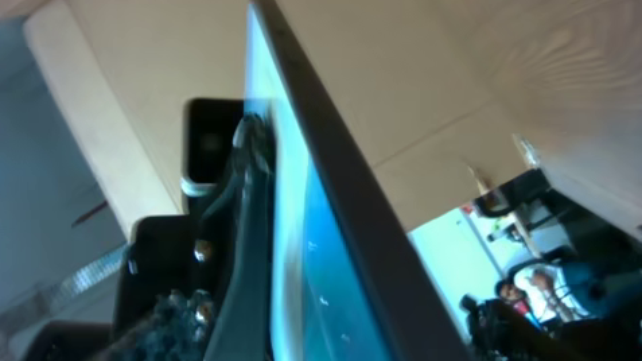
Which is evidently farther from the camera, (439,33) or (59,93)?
(59,93)

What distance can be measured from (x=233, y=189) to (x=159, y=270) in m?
0.052

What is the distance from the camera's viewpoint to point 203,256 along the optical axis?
150 mm

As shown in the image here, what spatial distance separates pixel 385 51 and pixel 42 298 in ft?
6.712

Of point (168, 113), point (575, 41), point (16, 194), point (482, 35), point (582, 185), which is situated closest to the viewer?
point (575, 41)

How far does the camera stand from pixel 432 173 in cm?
85.5

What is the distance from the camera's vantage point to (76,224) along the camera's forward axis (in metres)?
2.407

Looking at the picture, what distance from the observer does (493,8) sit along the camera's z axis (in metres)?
0.488

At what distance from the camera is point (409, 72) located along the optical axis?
2.729ft

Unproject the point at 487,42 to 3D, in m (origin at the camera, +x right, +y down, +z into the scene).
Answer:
(0.235, -0.194, 0.590)

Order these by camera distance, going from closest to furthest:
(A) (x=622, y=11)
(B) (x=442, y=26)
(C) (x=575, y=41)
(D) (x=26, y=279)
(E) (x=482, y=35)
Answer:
(A) (x=622, y=11) → (C) (x=575, y=41) → (E) (x=482, y=35) → (B) (x=442, y=26) → (D) (x=26, y=279)

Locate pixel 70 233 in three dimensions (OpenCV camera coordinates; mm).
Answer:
(-1299, 274, 2357)

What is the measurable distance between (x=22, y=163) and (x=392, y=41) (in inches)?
87.94

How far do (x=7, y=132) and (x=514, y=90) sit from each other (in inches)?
100.59

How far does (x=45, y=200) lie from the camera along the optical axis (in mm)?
2327

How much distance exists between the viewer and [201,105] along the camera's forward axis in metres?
0.203

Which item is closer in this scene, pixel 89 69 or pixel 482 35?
pixel 482 35

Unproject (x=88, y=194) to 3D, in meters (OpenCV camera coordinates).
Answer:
(-1.287, 0.075, 2.497)

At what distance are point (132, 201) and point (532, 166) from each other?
822mm

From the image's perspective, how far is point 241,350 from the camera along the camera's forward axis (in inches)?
4.95

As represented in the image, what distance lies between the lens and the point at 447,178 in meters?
0.849

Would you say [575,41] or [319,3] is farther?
[319,3]

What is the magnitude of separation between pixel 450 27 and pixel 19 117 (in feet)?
8.119
